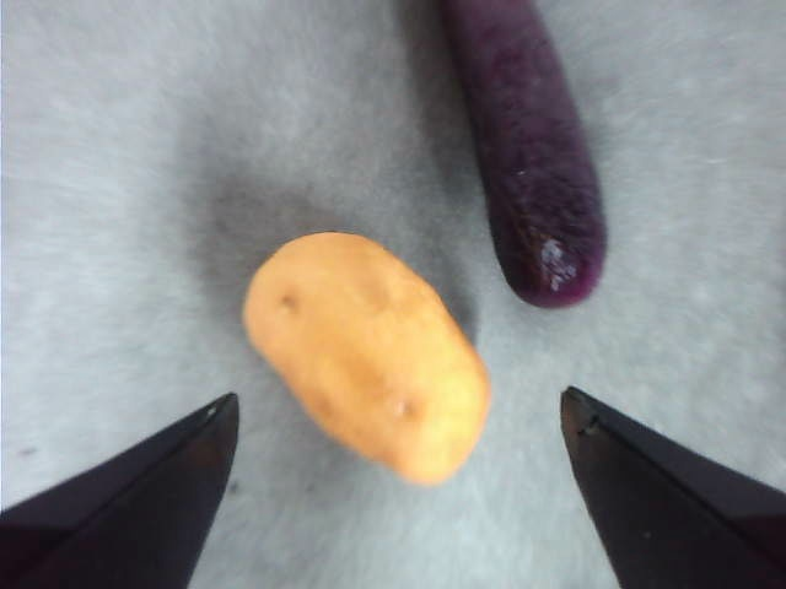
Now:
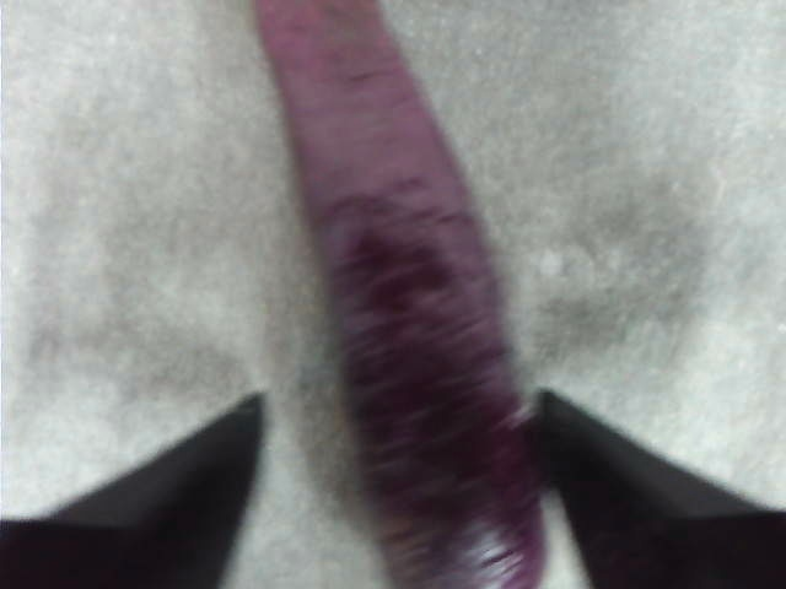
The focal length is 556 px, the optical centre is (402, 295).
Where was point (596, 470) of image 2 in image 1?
on the gripper
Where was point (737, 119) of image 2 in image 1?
[673, 38]
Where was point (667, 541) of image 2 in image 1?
on the gripper
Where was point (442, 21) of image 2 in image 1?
out of view
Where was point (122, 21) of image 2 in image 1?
out of view
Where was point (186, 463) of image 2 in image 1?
on the gripper
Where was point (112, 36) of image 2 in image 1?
out of view
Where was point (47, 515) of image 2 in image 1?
on the gripper
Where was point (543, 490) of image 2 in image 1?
on the gripper
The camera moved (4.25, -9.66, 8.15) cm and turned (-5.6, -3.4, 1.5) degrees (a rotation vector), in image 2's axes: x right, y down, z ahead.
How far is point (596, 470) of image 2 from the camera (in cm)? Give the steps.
Match in image 1: it moves with the camera, so can't triangulate
Estimated depth ≈ 9.7 cm
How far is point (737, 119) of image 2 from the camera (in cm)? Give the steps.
Match in image 1: (673, 38)
Lens distortion: small
Without the rotation = (673, 38) rotated by (5.6, 3.4, -1.5) degrees = (723, -49)
Shift in y = -49 − 119 = -168 px
Pixels from centre = -49 − 295 = -344 px
Depth = (focal length × move down − pixels from centre × move ahead) ÷ shift = (556 × (-9.66) − (-344) × 8.15) ÷ (-168) = (-5370.96 − (-2803.6)) ÷ (-168) = -2567.36 ÷ (-168) = 15.3 cm
